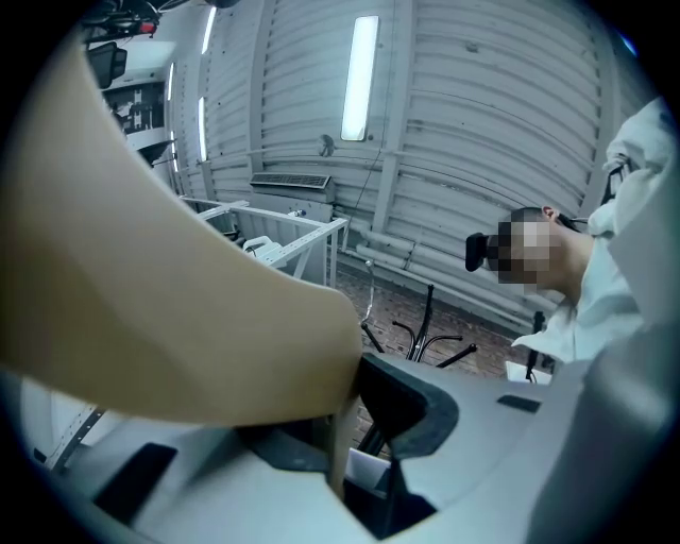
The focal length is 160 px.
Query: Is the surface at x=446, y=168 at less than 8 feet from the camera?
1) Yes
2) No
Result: 1
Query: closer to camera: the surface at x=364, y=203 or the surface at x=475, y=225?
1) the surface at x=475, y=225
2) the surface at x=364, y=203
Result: 1
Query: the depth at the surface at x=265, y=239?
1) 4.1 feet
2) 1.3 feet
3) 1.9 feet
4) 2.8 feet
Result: 4
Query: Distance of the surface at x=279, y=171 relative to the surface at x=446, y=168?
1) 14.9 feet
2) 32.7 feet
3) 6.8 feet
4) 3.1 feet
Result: 3
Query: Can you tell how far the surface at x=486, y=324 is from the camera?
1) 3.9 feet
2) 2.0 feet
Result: 1
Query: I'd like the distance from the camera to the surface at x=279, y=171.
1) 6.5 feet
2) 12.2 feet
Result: 1
